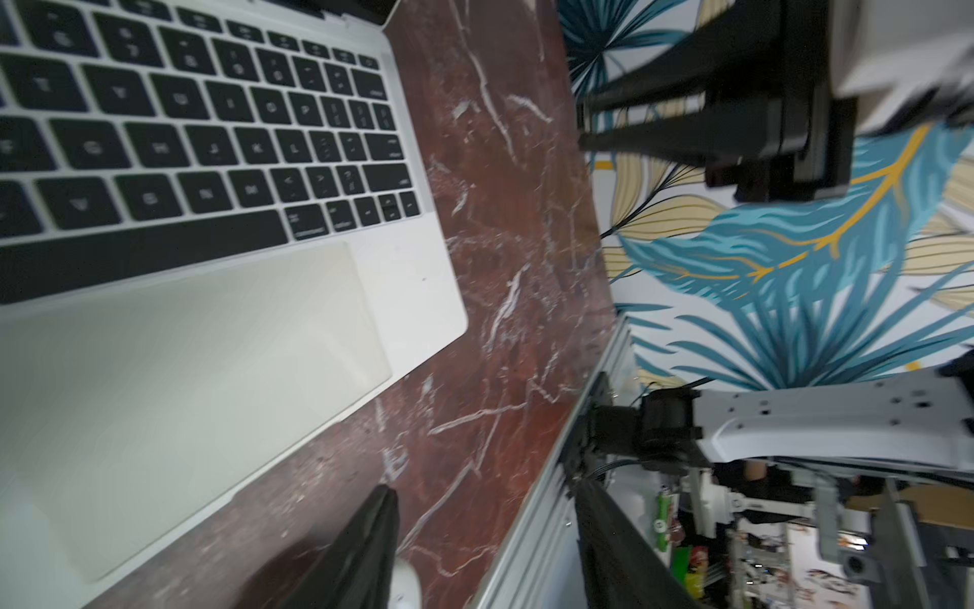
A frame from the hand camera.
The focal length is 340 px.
Report the horizontal and vertical correction that brings the gripper in line with the laptop. A rough figure will do.
12 cm left / 3 cm up

